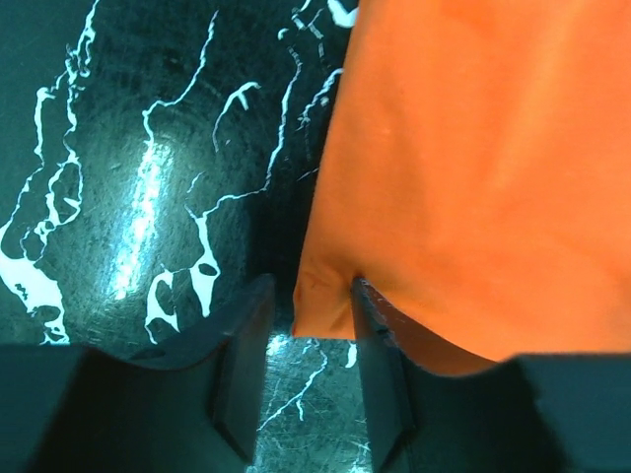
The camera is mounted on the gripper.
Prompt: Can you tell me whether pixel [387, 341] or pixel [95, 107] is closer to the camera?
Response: pixel [387, 341]

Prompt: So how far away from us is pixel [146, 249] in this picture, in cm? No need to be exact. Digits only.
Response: 14

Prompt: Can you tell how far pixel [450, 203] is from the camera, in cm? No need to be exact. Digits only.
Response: 14

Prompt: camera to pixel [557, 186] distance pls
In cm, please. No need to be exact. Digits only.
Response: 14

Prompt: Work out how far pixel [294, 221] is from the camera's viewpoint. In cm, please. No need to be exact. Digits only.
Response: 15

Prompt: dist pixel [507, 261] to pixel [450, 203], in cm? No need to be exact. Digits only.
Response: 3

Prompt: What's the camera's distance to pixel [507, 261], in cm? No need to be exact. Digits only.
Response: 15

